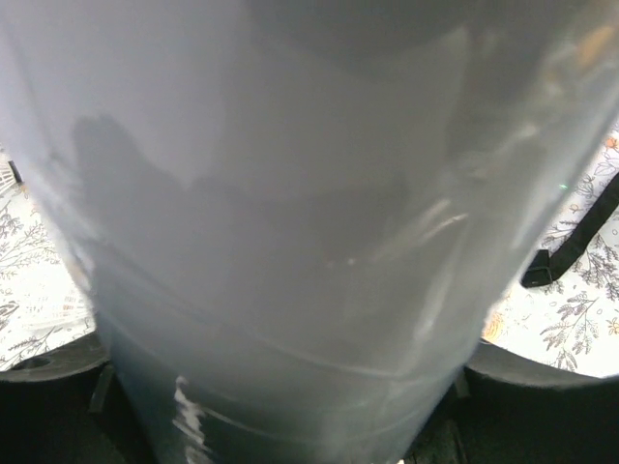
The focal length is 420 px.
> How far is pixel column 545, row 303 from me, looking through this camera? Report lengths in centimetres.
37.1cm
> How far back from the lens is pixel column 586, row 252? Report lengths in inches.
15.7in
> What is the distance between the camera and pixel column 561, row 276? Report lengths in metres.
0.385m
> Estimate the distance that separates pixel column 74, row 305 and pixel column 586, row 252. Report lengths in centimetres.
48.9cm
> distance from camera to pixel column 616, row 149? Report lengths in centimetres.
47.6cm
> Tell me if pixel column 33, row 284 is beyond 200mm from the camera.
yes
